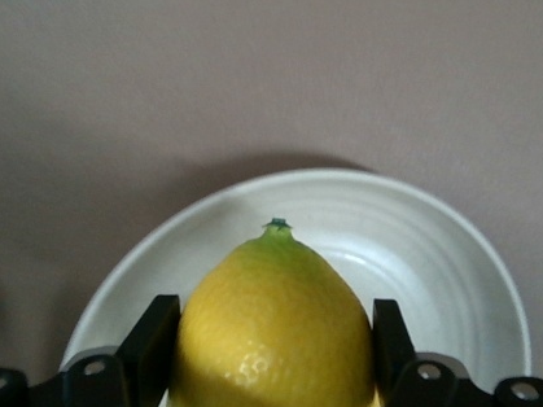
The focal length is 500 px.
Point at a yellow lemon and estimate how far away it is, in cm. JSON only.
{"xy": [271, 348], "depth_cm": 12.4}
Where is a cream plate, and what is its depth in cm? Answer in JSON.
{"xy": [446, 257], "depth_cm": 21.5}
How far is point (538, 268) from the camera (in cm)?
24.3
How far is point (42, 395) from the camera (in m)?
0.110
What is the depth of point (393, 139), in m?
0.220
